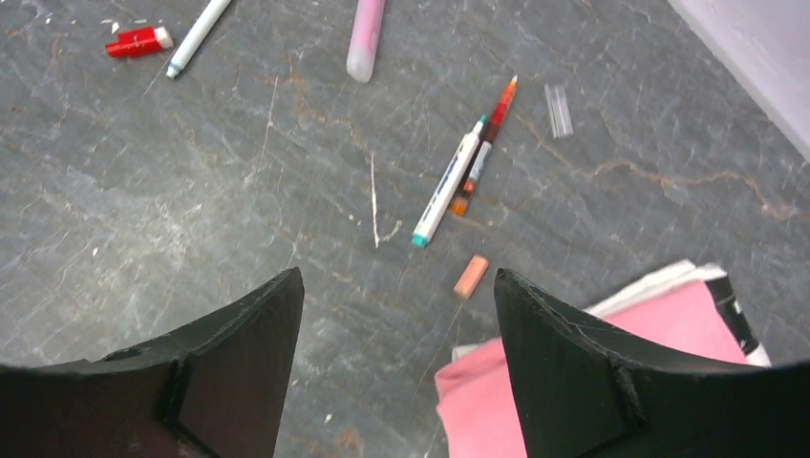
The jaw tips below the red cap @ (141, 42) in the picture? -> Yes.
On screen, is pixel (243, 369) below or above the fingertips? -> Below.
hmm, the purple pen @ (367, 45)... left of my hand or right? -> left
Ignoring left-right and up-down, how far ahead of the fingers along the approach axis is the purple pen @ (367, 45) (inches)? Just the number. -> 8.1
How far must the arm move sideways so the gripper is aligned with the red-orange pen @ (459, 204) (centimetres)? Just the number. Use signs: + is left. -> -4.3
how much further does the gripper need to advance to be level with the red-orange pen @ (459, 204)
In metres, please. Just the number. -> 0.123
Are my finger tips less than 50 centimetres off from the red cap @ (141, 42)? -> Yes.
